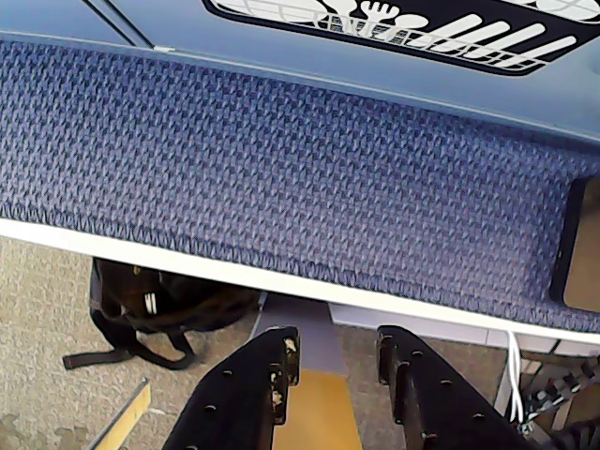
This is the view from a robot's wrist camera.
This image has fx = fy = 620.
The depth of the surface at 582,216 is 283 millimeters.
The estimated depth of the surface at 267,112 from the camera is 274 millimeters.
From where the picture was taken, the surface at 224,168 is about 277 millimeters away.
Looking through the camera, the surface at 352,212 is about 282 millimeters away.
